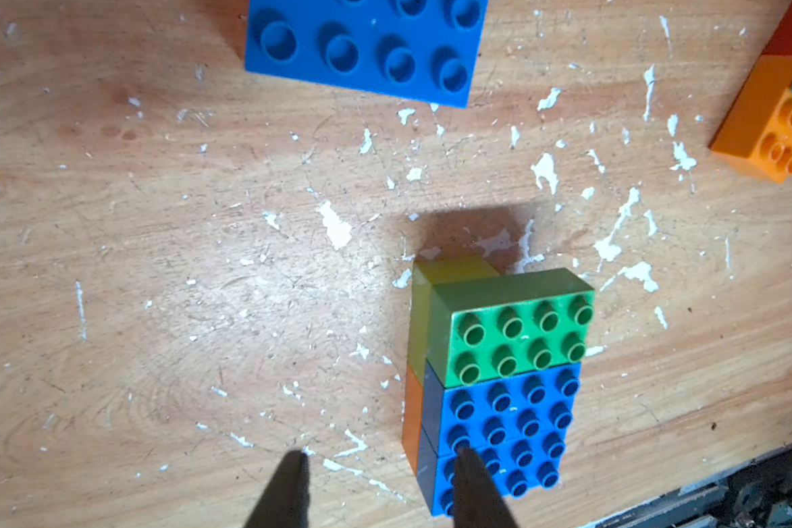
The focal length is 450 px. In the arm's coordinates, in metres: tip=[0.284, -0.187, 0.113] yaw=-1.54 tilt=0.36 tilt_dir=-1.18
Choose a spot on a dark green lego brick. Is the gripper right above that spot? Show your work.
Dark green lego brick: pixel (506, 326)
Spot straight below the gripper: (298, 271)
Error right in the image ≈ 0.068 m
Error up in the image ≈ -0.012 m
Image right, in the arm's axes = (cos(yaw), sin(yaw)) = (cos(-1.54), sin(-1.54)) = (0.031, -1.000)
Image up, in the arm's axes = (-sin(yaw), cos(yaw)) = (1.000, 0.031)
Move = error right × image right + error up × image up = 0.068 × (0.031, -1.000) + (-0.012) × (1.000, 0.031) = (-0.010, -0.068) m
Goal = tip + move = (0.284, -0.187) + (-0.010, -0.068) = (0.274, -0.255) m
Distance to move = √((-0.010)² + (-0.068)²) = 0.069 m
Lined up (within 0.02 m)? 0.069 ≥ 0.02, so no
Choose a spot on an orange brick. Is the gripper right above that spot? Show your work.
Orange brick: pixel (772, 123)
Spot straight below the gripper: (298, 271)
Error right in the image ≈ 0.220 m
Error up in the image ≈ 0.045 m
Image right, in the arm's axes = (cos(yaw), sin(yaw)) = (cos(-1.54), sin(-1.54)) = (0.031, -1.000)
Image up, in the arm's axes = (-sin(yaw), cos(yaw)) = (1.000, 0.031)
Move = error right × image right + error up × image up = 0.220 × (0.031, -1.000) + 0.045 × (1.000, 0.031) = (0.052, -0.219) m
Goal = tip + move = (0.284, -0.187) + (0.052, -0.219) = (0.336, -0.406) m
Distance to move = √(0.052² + (-0.219)²) = 0.225 m
Lined up (within 0.02 m)? 0.225 ≥ 0.02, so no
